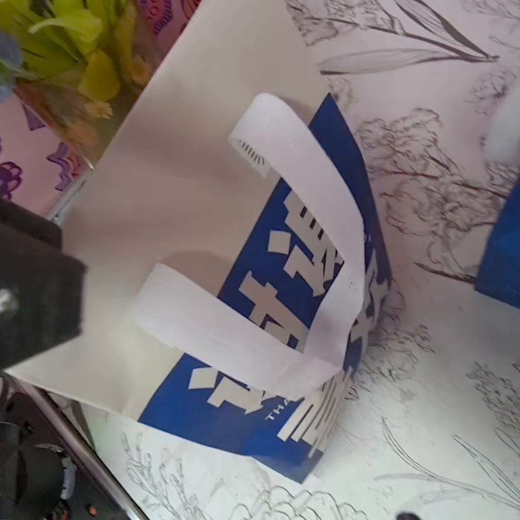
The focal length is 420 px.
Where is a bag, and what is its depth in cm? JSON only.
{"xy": [222, 260], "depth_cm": 17.9}
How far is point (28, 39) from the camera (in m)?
0.358
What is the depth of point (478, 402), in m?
0.350
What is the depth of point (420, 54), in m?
0.490
